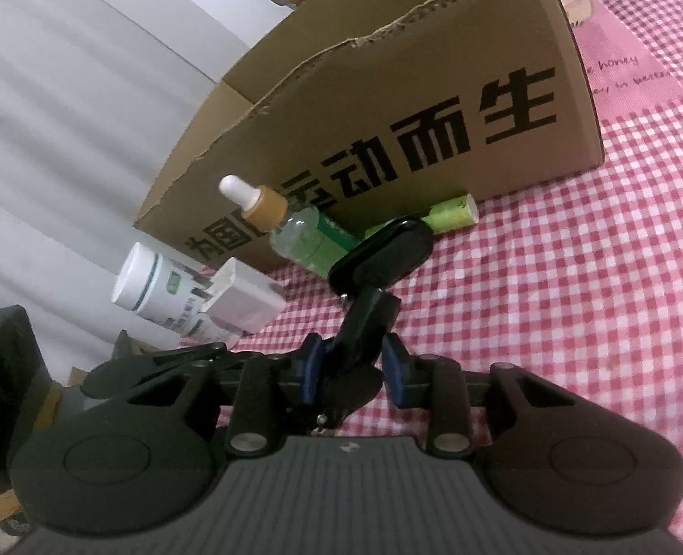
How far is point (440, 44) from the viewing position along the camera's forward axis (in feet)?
0.308

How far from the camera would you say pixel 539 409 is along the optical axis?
2.48 inches

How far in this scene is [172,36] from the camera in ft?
3.624

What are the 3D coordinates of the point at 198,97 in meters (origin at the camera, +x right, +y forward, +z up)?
(-0.632, 1.273, 0.782)

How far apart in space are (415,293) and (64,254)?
3.599 ft

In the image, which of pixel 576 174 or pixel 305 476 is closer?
pixel 305 476

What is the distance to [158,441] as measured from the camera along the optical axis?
5.4cm

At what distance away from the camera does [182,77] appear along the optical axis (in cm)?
120.9

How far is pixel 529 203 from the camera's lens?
151 mm

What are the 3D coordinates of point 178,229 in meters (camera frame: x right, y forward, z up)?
(-0.125, 0.240, 0.036)

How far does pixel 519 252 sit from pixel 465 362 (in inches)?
2.25

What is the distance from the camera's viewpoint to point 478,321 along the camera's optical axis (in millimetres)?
147

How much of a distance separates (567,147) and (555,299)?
69mm

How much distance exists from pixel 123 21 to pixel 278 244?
1650 millimetres

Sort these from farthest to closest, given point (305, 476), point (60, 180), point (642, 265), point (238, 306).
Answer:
point (60, 180)
point (238, 306)
point (642, 265)
point (305, 476)

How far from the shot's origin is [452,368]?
9.1 centimetres

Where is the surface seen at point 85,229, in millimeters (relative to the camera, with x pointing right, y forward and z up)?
(-877, 931, 154)

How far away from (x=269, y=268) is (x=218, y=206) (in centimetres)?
8.5

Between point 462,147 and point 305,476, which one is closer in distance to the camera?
point 305,476

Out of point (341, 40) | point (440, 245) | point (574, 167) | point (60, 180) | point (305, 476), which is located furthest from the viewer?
point (60, 180)

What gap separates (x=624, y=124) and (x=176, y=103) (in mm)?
1502

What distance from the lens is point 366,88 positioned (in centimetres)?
11.7

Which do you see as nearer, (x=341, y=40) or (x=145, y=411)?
(x=145, y=411)
